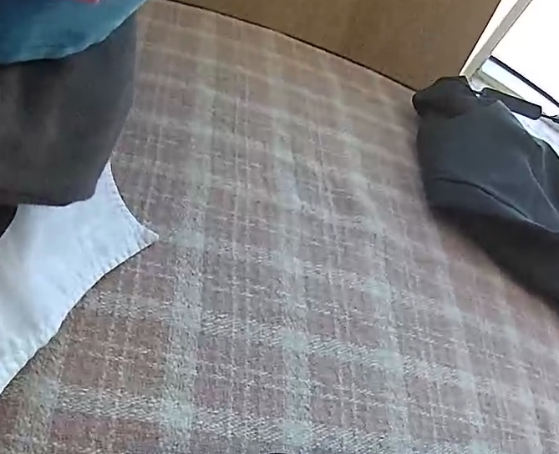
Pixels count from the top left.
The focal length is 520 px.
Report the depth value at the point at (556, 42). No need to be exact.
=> 55 cm.
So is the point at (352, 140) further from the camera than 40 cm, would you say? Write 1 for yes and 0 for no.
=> 0
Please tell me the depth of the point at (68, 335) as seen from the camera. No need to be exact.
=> 16 cm.
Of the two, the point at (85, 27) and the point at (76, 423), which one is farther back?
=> The point at (76, 423).
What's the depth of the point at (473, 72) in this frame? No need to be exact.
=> 53 cm.
